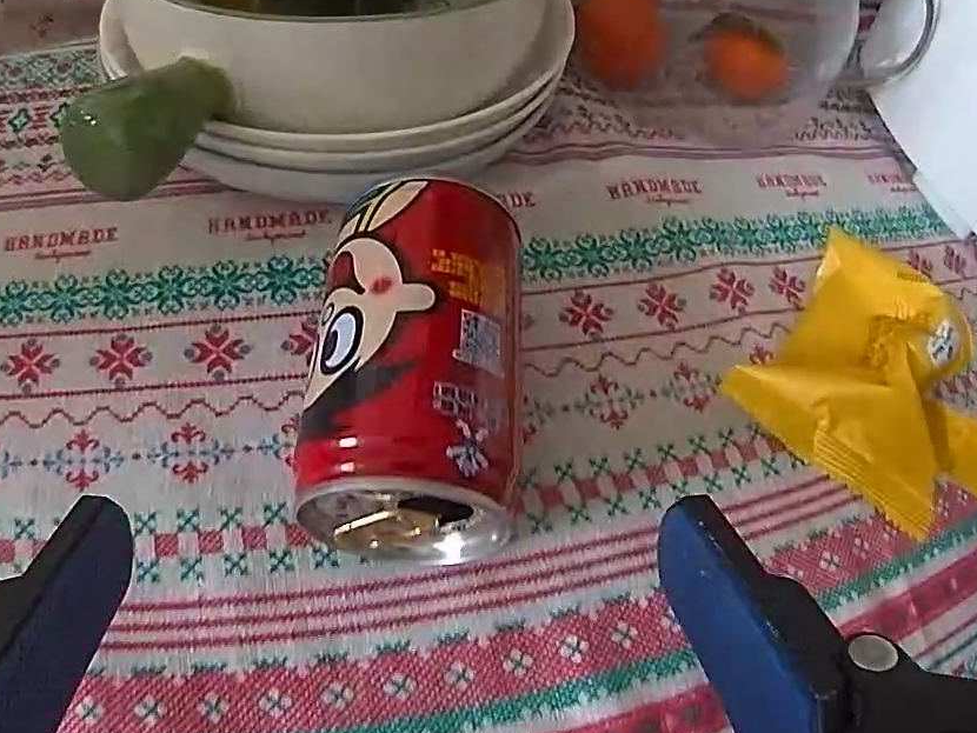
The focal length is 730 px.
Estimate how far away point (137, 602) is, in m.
0.164
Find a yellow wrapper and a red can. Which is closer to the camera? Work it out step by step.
Yellow wrapper: pixel (876, 334), depth ≈ 20.8 cm
Red can: pixel (405, 461), depth ≈ 15.0 cm
Comparison: 15.0 < 20.8
Closer: red can
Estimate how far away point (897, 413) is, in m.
0.185
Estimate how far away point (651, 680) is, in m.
0.166
